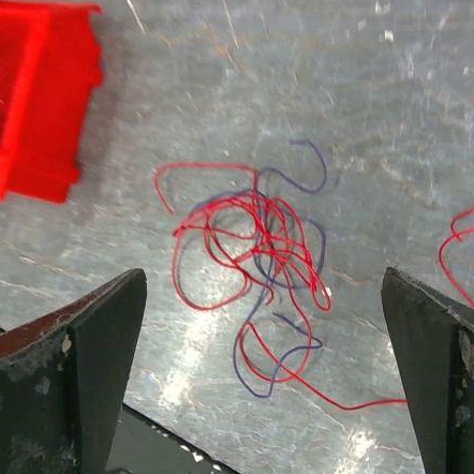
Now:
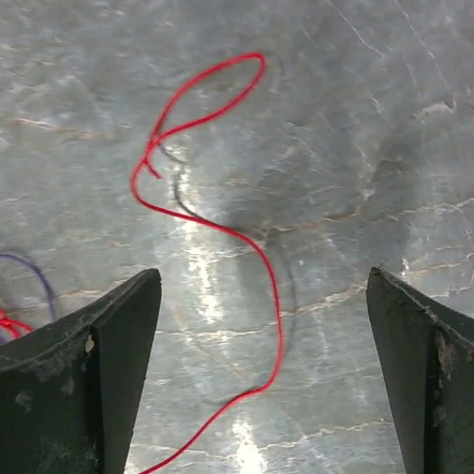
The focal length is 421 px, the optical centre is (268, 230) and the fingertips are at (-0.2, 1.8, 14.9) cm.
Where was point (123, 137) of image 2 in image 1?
[435, 208]
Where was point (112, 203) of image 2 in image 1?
[401, 237]
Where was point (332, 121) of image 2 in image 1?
out of view
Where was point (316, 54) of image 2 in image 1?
out of view
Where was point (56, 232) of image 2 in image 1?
[353, 231]
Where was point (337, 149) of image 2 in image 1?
out of view
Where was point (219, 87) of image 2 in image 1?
out of view
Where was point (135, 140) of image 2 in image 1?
[441, 214]
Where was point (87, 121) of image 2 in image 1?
[420, 187]
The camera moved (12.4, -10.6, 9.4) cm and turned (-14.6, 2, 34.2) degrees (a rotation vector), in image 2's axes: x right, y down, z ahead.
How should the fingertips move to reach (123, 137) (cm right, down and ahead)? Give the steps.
Same point in image 1: (435, 208)
Lens distortion: small
Corrected for the turn = (435, 208) rotated by (14.6, -2, -34.2) degrees = (355, 10)
Shift in x = 355 − 123 = 232 px
Pixels from centre = 355 − 268 = 87 px
Depth = (focal length × move right − pixels from centre × move ahead) / shift = (421 × 12.4 − 87 × 9.4) / 232 = (5220.4 − 817.8) / 232 = 4402.6 / 232 = 19.0 cm
Right of the camera = (x − centre x) × depth / focal length = (123 − 268) × 19.0 / 421 = -6.5 cm
Down from the camera = (y − centre y) × depth / focal length = (137 − 230) × 19.0 / 421 = -4.2 cm
Offset = (right, down, depth) − fingertips = (-6.5, -4.2, 19.0) − (-0.2, 1.8, 14.9) = (-6.3, -6.0, 4.1) cm
If I closed now, would that point be between the fingertips? no
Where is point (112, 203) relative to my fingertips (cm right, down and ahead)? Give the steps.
Same point in image 1: (401, 237)
Lens distortion: small
Corrected for the turn = (401, 237) rotated by (14.6, -2, -34.2) degrees = (340, 58)
Shift in x = 340 − 112 = 228 px
Pixels from centre = 340 − 268 = 72 px
Depth = (focal length × move right − pixels from centre × move ahead) / shift = (421 × 12.4 − 72 × 9.4) / 228 = (5220.4 − 676.8) / 228 = 4543.6 / 228 = 19.9 cm
Right of the camera = (x − centre x) × depth / focal length = (112 − 268) × 19.9 / 421 = -7.4 cm
Down from the camera = (y − centre y) × depth / focal length = (203 − 230) × 19.9 / 421 = -1.3 cm
Offset = (right, down, depth) − fingertips = (-7.4, -1.3, 19.9) − (-0.2, 1.8, 14.9) = (-7.2, -3.1, 5.0) cm
If I closed now, would that point be between the fingertips? no
